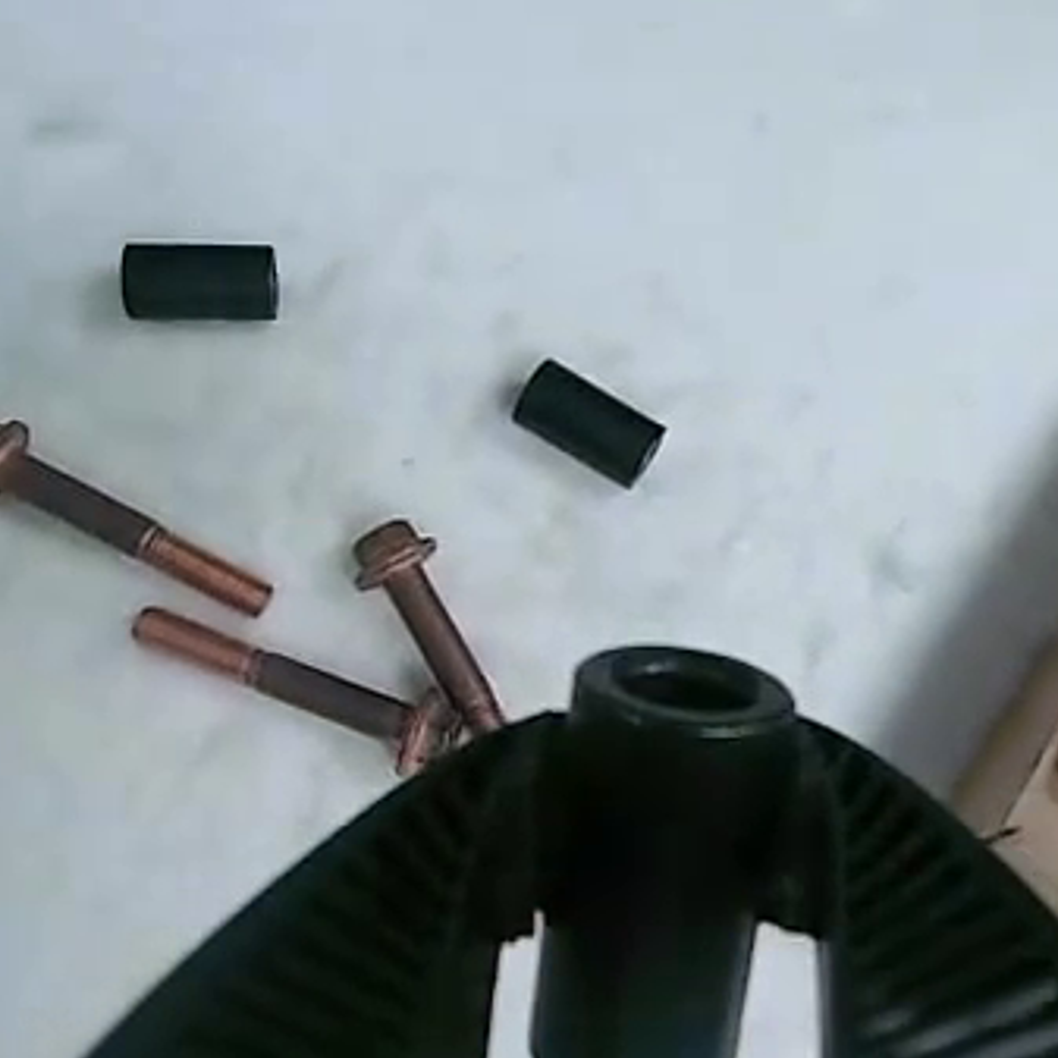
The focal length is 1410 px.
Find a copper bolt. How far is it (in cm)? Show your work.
Position in the image: (387, 554)
Edges: (380, 525), (453, 706)
Apparent size = sqrt((453 - 380)^2 + (706 - 525)^2) = 195 px
Physical size: about 4.3 cm
Depth = focal length * physical size / apparent size = 1410 * 4.3 / 195 = 31.1 cm
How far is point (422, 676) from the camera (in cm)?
31.7
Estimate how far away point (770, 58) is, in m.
0.39
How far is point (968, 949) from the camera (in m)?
0.10
